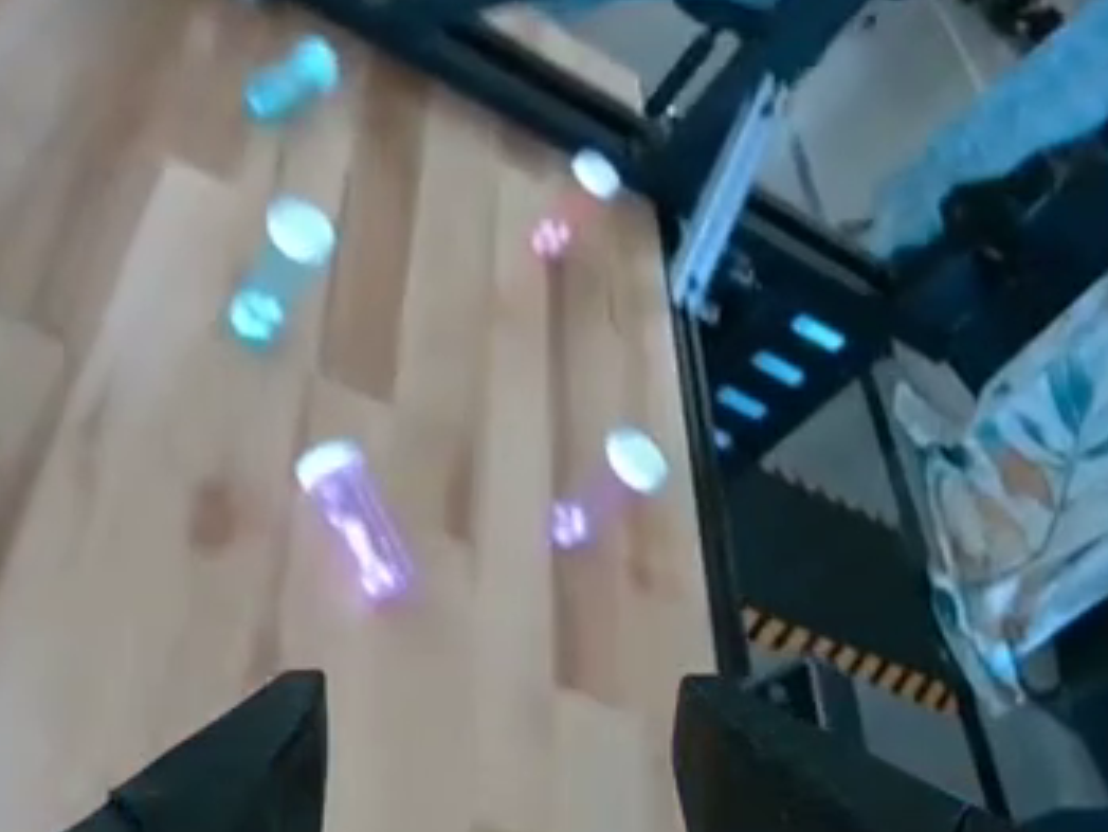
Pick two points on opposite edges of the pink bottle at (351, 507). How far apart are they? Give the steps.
Actual span ≈ 7.2 cm
Edges: (319, 442), (395, 596)
Apparent span = √((395 - 319)² + (596 - 442)²) = 172 px
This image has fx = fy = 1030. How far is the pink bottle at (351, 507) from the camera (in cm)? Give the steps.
Depth = focal length · actual span / apparent span = 1030 · 7.2 / 172 = 43.1 cm
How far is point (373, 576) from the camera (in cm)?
41.9
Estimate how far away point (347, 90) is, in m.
0.612
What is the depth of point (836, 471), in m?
2.431
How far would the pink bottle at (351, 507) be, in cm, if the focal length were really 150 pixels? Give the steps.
Depth = focal length · actual span / apparent span = 150 · 7.2 / 172 = 6.3 cm
